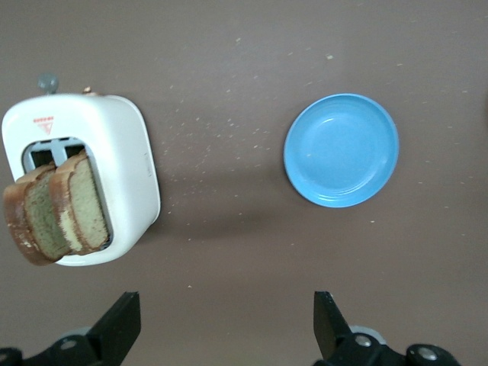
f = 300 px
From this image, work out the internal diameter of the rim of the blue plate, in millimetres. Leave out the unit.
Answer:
187
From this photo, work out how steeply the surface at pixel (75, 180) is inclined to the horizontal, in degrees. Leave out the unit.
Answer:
83
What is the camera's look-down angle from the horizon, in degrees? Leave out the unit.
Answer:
77
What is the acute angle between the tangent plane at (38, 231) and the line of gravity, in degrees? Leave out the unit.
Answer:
0
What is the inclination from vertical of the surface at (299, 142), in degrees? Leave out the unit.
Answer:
75
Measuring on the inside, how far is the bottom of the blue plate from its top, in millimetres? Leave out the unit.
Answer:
17
